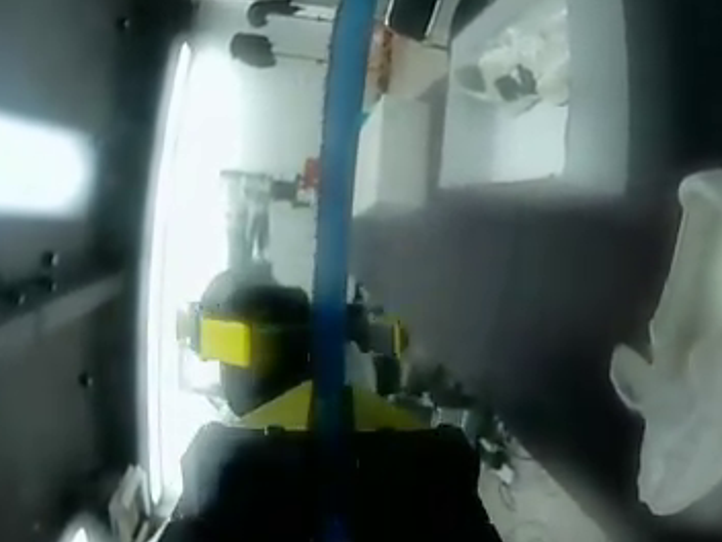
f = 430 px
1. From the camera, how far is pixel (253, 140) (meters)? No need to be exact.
4.44 m.
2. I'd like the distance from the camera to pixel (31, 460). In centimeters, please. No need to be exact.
294 cm.
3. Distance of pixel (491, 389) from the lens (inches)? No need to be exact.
28 in.
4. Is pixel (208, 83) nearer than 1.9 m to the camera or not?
No.
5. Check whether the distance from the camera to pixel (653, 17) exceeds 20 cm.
Yes.
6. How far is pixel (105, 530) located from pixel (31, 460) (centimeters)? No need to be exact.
155 cm.
